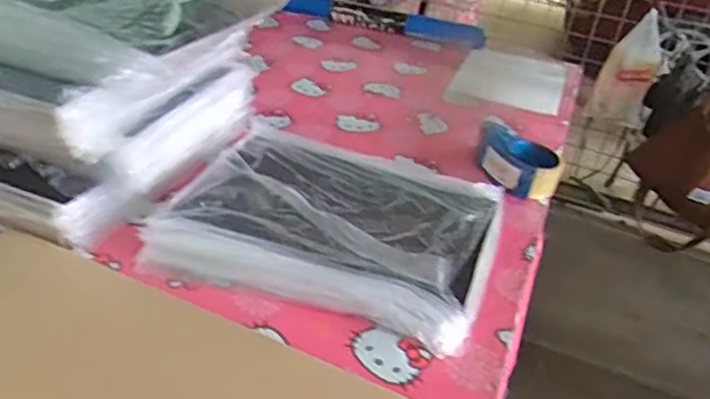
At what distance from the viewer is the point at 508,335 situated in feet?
2.410

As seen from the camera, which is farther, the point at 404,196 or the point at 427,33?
the point at 427,33

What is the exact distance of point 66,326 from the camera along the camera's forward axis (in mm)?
650

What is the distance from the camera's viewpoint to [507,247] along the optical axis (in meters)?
0.852

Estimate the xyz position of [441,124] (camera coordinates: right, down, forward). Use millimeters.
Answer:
(158, -137, 1155)

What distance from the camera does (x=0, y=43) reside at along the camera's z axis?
0.733m

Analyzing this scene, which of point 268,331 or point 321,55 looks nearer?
point 268,331

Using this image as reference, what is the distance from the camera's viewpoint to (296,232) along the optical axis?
0.770 meters

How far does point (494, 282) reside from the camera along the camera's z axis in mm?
791

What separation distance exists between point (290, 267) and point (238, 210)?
4.46 inches

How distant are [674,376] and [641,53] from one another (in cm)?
90.4

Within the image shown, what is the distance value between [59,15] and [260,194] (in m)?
0.308

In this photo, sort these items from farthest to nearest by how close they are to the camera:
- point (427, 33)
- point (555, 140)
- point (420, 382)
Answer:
point (427, 33), point (555, 140), point (420, 382)

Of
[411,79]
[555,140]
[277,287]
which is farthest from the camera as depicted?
[411,79]

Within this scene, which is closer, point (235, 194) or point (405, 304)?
point (405, 304)

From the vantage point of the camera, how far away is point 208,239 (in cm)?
74.5

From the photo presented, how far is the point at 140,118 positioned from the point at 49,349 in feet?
0.960

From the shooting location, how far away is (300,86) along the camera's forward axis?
1.270m

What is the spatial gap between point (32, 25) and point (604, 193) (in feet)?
4.575

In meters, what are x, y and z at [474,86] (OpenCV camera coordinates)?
(0.261, -0.248, 1.391)

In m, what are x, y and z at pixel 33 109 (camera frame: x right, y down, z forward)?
(-0.351, -0.098, 0.694)

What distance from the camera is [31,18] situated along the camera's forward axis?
0.698 metres

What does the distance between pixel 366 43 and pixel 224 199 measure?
0.835 meters
